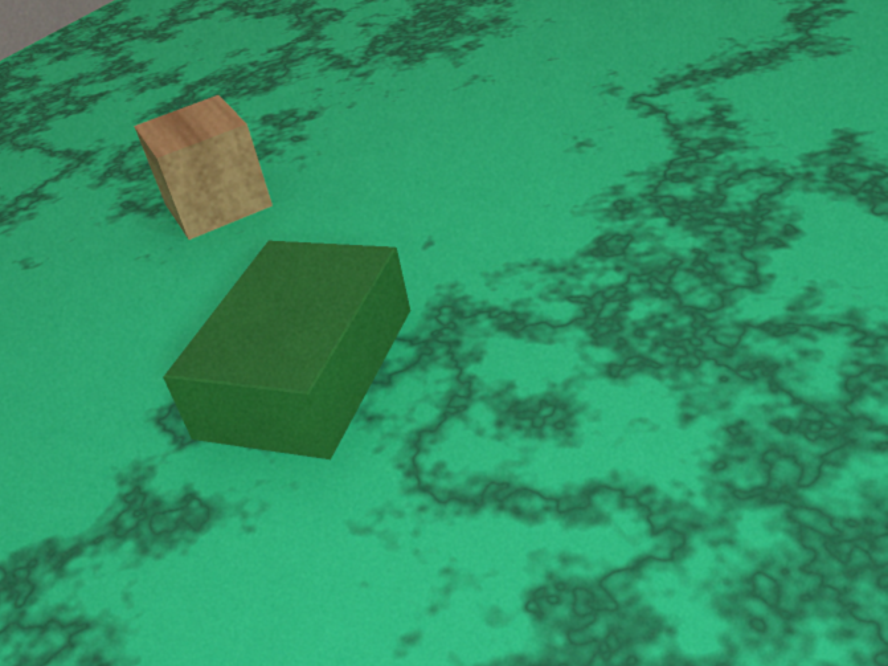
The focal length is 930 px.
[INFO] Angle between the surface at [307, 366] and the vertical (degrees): 90
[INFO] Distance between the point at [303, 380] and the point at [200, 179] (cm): 14.3
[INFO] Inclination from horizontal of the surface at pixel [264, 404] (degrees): 90
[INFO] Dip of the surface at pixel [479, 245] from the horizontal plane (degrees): 0
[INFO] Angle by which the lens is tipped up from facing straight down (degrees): 52
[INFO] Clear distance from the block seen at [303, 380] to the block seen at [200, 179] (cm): 6.8
